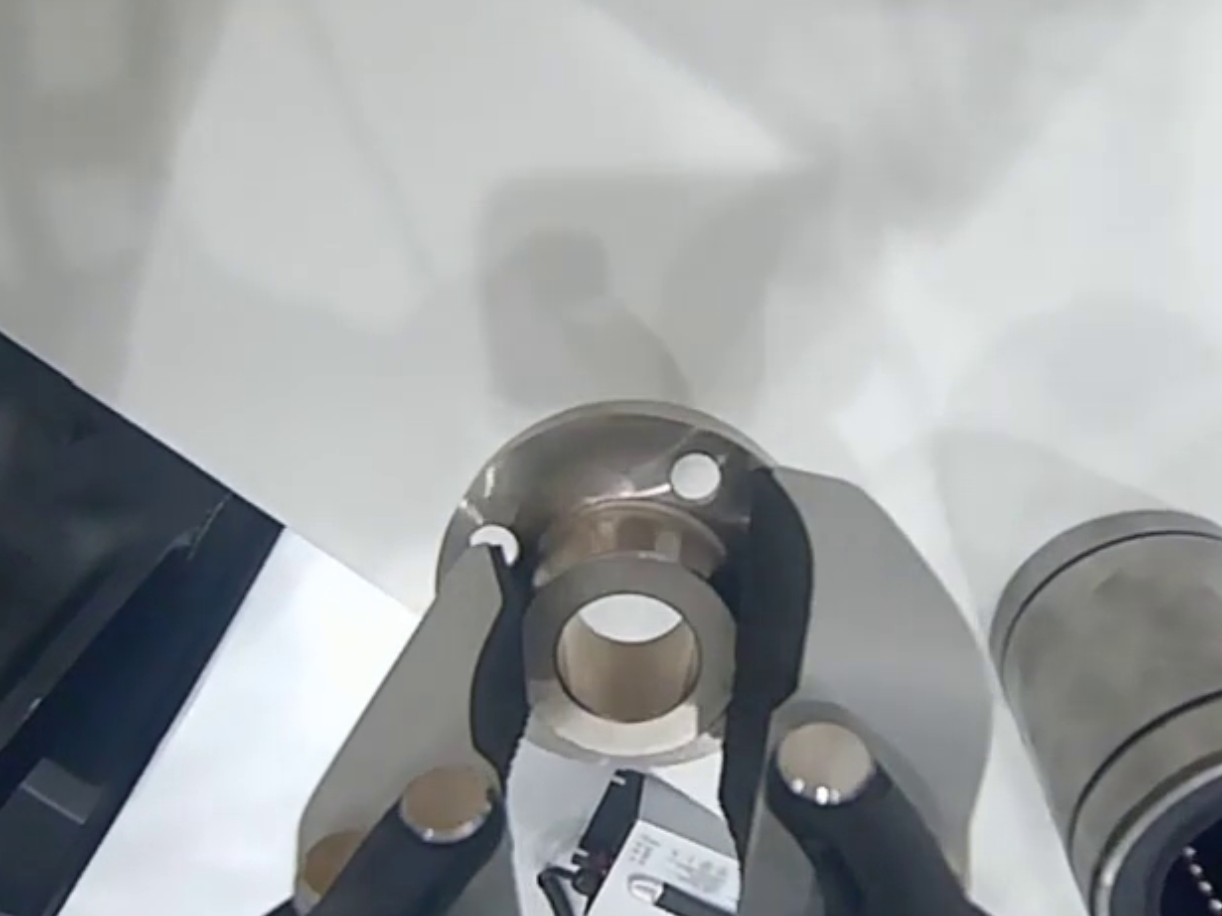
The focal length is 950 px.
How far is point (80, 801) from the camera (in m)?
0.723
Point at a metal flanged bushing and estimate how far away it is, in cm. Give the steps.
Location: (622, 507)
Edges: (569, 754), (616, 404)
Size in the image = √((616 − 569)² + (754 − 404)²) = 353 px
True size ≈ 5.0 cm
Distance from the camera = focal length × true size ÷ size in the image = 950 × 5.0 ÷ 353 = 13.5 cm
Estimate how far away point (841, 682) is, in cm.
9.9
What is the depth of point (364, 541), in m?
0.200
